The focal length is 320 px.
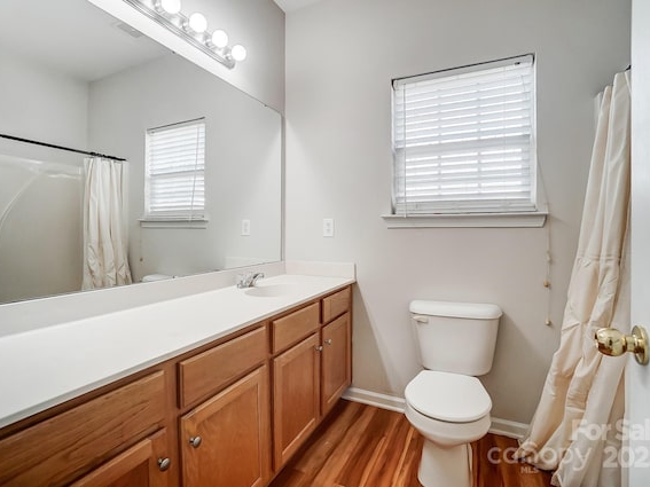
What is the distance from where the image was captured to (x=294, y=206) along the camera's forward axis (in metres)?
2.26

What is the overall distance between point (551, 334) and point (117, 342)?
1940 millimetres

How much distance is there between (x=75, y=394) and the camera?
0.64 m

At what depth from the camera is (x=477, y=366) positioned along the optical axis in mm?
1650

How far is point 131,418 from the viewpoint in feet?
2.51

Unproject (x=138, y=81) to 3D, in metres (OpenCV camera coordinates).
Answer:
(-0.78, -0.68, 1.34)

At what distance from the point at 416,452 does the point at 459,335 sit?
0.62 metres

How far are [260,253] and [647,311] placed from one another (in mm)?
1796

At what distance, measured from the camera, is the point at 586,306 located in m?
1.43

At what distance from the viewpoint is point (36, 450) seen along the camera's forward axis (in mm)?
602

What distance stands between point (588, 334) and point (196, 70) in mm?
2184

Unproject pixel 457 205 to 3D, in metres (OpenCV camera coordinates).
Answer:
(0.76, -0.22, 1.85)

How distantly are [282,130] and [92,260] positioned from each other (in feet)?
4.88

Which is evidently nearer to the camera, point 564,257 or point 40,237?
point 40,237

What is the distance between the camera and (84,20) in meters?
1.15

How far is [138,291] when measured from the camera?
1321mm

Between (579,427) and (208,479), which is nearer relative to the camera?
(208,479)

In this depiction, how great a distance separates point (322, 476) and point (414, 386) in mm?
584

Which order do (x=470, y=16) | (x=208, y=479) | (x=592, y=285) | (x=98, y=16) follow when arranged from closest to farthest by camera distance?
(x=208, y=479)
(x=98, y=16)
(x=592, y=285)
(x=470, y=16)

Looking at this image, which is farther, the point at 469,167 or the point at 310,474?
the point at 469,167

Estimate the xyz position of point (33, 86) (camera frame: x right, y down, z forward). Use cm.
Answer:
(-93, -50, 102)

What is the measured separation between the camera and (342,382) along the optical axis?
197 centimetres

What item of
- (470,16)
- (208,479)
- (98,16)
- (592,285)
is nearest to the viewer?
(208,479)
